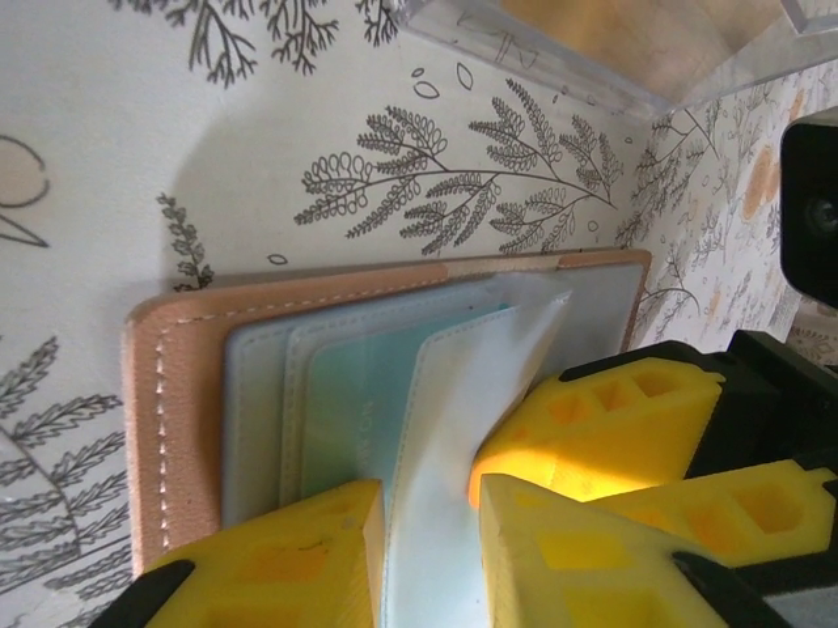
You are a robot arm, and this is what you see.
To reach the teal-blue plastic credit card at (359, 376), the hand has to go left.
To bring the tool in line with the wallet at (240, 373), nudge it left.
